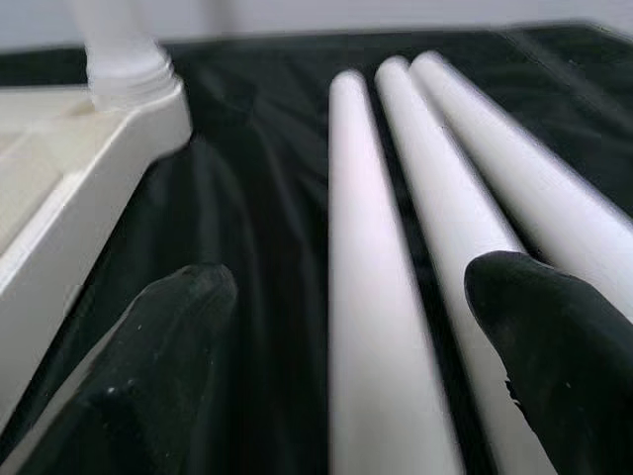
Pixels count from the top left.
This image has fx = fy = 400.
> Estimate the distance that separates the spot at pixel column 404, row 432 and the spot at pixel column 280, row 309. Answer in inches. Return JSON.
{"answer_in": 3.1}
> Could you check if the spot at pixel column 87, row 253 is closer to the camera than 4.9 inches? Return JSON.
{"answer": false}
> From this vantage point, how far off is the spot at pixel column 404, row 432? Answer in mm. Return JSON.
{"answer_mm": 107}
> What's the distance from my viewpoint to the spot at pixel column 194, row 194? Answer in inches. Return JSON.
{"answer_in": 9.6}
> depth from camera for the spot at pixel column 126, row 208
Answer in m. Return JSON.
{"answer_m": 0.237}
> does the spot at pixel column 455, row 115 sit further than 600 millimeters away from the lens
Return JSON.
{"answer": false}
